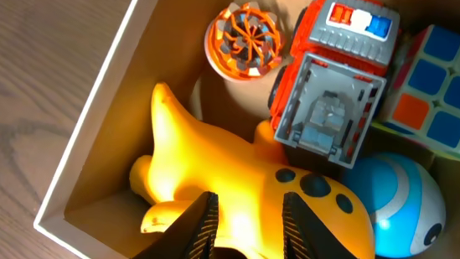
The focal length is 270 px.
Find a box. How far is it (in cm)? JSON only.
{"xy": [121, 115], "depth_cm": 13.7}
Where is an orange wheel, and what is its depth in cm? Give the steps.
Location: (245, 41)
Edges: (204, 44), (281, 38)
Apparent span = √((281 − 204)² + (44 − 38)²) = 77 px
Physical span ≈ 5.1 cm
Depth = focal length × physical span ÷ apparent span = 270 × 5.1 ÷ 77 = 17.9 cm
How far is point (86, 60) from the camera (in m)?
0.230
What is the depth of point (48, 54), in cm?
23.5
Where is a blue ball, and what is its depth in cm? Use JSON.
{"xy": [402, 203], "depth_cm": 13.9}
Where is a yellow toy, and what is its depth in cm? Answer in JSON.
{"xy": [226, 165], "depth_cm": 13.9}
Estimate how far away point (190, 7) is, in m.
0.155
